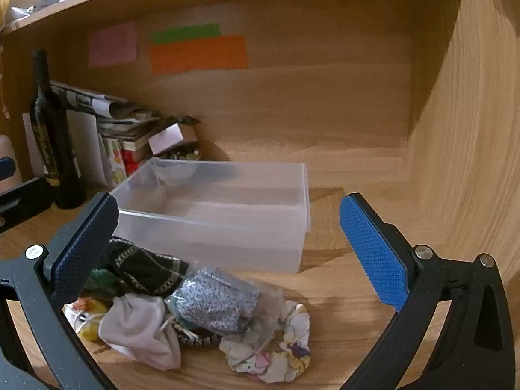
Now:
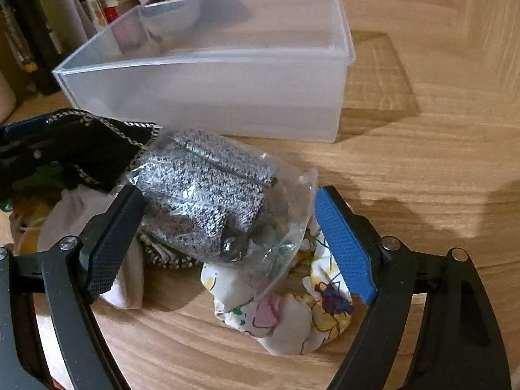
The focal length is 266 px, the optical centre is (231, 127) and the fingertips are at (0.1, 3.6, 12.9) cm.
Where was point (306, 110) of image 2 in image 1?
[280, 254]
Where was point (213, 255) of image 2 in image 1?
[233, 330]
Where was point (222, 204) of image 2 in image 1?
[238, 304]
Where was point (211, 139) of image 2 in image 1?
[223, 273]
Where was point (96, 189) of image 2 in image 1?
[141, 296]
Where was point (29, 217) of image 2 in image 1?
[89, 311]
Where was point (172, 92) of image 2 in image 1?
[183, 235]
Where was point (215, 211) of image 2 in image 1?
[235, 307]
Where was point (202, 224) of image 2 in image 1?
[228, 314]
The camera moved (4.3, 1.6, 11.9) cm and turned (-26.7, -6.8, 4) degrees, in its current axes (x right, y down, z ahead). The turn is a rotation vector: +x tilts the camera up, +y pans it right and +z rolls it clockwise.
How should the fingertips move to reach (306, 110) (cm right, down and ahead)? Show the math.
Same point in image 1: (280, 254)
Lens distortion: too large to triangulate
Depth: about 17.1 cm
Right of the camera: about 5.0 cm
Down from the camera: about -1.1 cm
Offset = (right, down, depth) - fingertips = (5.0, -1.1, 17.1) - (0.1, 3.6, 12.9) = (4.9, -4.7, 4.2) cm
Between the fingers? no
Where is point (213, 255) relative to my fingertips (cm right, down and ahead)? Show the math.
Same point in image 1: (233, 330)
Lens distortion: too large to triangulate
Depth: about 11.6 cm
Right of the camera: about -0.9 cm
Down from the camera: about 6.1 cm
Offset = (right, down, depth) - fingertips = (-0.9, 6.1, 11.6) - (0.1, 3.6, 12.9) = (-1.0, 2.5, -1.3) cm
Between the fingers? no
